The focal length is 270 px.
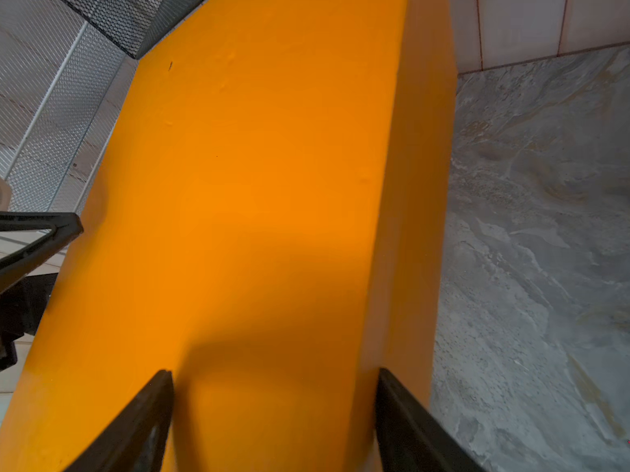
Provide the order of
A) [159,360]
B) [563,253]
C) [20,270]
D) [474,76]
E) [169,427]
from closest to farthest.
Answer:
[169,427] → [159,360] → [20,270] → [563,253] → [474,76]

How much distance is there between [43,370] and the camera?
15.4 cm

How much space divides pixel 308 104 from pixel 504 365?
0.870 ft

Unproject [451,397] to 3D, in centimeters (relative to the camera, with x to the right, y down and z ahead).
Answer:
(11.7, 13.2, 26.4)

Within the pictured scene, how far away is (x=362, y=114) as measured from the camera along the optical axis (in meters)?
0.08

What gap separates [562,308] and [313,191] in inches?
10.28

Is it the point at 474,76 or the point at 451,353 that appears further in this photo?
the point at 474,76

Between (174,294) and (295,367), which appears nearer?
(295,367)

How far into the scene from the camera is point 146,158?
0.16 meters

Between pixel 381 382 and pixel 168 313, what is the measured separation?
80 mm

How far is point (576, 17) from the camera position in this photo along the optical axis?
30.3 cm

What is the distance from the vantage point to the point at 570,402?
23.0cm

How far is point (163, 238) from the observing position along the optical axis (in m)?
0.12

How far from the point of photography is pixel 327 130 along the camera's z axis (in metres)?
0.09

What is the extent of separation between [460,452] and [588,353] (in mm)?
237

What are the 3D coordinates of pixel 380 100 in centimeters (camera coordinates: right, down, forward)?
(1.8, -3.6, 8.0)

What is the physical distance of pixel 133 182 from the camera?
15.7 centimetres

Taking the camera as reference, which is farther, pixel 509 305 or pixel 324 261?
pixel 509 305

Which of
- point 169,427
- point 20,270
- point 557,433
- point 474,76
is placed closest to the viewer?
point 169,427

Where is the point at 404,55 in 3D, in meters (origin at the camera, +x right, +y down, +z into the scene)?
(0.026, -0.050, 0.085)

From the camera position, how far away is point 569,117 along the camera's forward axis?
286mm

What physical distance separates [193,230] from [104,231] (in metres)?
0.10

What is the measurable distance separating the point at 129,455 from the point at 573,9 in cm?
44.7
